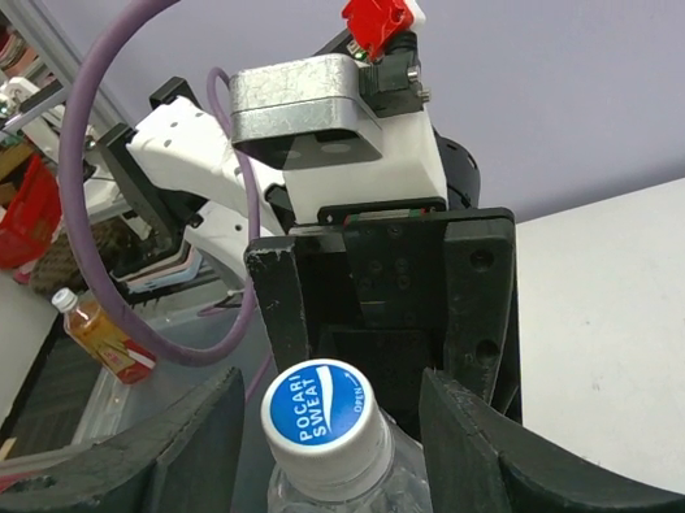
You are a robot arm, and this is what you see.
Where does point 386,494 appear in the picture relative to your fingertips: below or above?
Below.

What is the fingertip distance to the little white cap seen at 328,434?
1.8 centimeters.

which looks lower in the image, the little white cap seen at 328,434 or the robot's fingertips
The little white cap seen at 328,434.

